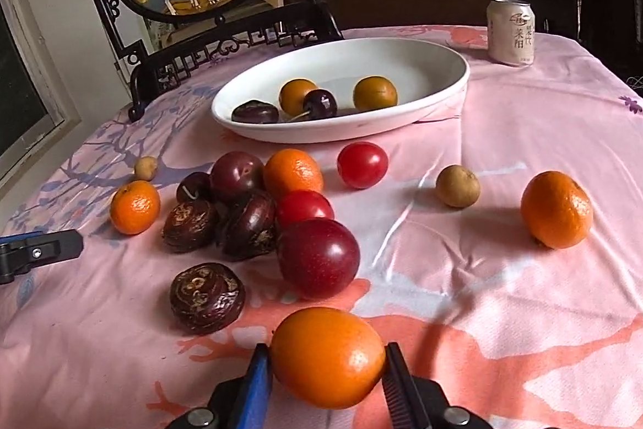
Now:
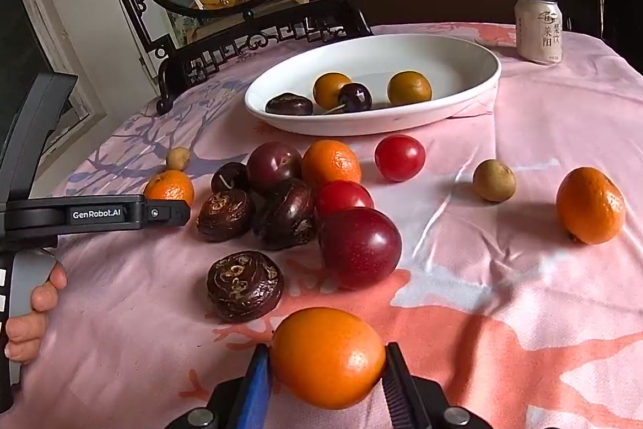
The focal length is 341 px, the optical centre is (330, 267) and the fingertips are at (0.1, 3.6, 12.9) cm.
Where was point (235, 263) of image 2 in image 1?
[196, 276]
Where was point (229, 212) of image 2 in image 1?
[193, 223]
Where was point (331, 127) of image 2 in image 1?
[295, 134]
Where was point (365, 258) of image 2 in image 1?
[321, 270]
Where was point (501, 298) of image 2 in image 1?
[462, 307]
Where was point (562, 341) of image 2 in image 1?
[525, 349]
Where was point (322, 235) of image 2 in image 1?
[280, 246]
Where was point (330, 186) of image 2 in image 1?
[290, 195]
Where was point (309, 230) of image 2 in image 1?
[269, 240]
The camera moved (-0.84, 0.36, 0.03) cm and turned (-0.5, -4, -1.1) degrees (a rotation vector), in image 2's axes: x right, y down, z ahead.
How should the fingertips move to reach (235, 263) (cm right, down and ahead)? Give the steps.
Same point in image 1: (196, 276)
Lens distortion: too large to triangulate
Estimated depth ≈ 16.9 cm
Right of the camera = (x − centre x) × depth / focal length = (235 − 330) × 16.9 / 341 = -4.7 cm
Down from the camera = (y − centre y) × depth / focal length = (263 − 267) × 16.9 / 341 = -0.2 cm
Offset = (right, down, depth) − fingertips = (-4.7, -0.2, 16.9) − (0.1, 3.6, 12.9) = (-4.8, -3.8, 4.0) cm
Between the fingers? no
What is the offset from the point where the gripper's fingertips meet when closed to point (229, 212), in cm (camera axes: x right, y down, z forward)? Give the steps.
Same point in image 1: (193, 223)
Lens distortion: small
With the camera's turn undone = (193, 223) rotated by (0.5, 4, 1.1) degrees = (221, 219)
Disparity in x = 221 − 229 = -8 px, too small to triangulate
Estimated depth ≈ 20.7 cm
Right of the camera ≈ -6.4 cm
Down from the camera ≈ -3.5 cm
Offset = (right, down, depth) − fingertips = (-6.4, -3.5, 20.7) − (0.1, 3.6, 12.9) = (-6.5, -7.1, 7.8) cm
Between the fingers? no
